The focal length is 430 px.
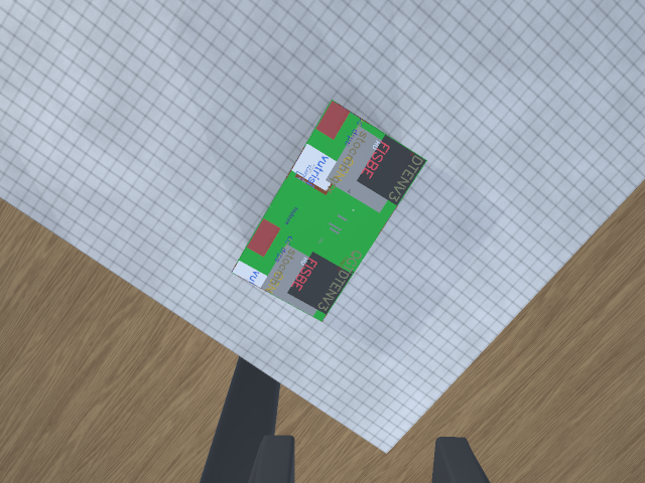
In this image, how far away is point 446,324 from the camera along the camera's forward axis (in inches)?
19.03

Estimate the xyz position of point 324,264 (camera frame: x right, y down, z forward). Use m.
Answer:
(0.001, 0.019, 0.363)

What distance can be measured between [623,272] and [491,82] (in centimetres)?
116.4

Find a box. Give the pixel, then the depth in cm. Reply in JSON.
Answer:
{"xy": [328, 211], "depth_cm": 35.2}

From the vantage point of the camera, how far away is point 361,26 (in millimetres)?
406

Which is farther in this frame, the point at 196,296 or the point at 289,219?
the point at 196,296

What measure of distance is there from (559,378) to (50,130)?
149.8cm

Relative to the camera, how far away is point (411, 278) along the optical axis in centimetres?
46.9

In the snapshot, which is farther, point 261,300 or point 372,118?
point 261,300

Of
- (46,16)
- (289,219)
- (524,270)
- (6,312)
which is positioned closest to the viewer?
(289,219)

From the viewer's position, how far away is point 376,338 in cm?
48.5

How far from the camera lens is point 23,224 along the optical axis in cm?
120.1

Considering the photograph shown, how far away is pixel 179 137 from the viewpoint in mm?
425

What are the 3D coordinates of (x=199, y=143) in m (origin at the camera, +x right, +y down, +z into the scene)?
(-0.122, -0.097, 0.427)

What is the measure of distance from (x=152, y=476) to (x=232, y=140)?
1399mm

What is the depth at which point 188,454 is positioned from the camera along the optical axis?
4.591ft

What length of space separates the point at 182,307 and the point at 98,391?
109.5 cm

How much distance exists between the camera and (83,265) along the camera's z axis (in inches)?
48.60
